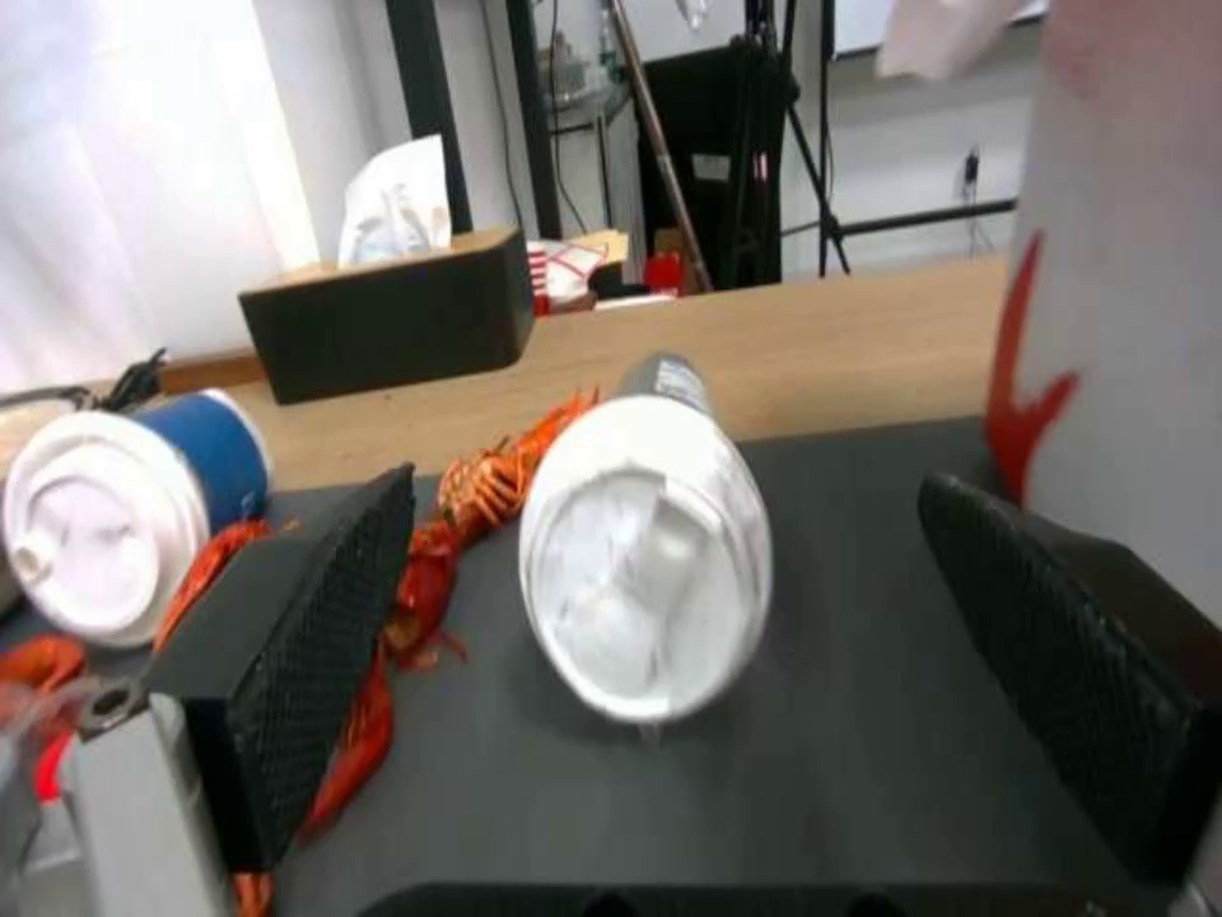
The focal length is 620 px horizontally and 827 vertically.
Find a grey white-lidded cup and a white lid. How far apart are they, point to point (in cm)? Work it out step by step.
Grey white-lidded cup: at (644, 559), depth ≈ 20.1 cm
White lid: at (116, 517), depth ≈ 28.8 cm
Offset in the image plane ≈ 24.4 cm
Depth offset = 28.8 - 20.1 = 8.7 cm
Distance = √(offset in the image plane² + depth offset²) = √(24.4² + 8.7²) = 25.9 cm
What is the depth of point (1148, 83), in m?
0.143
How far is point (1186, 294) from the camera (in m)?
0.136
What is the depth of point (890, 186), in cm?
237.4
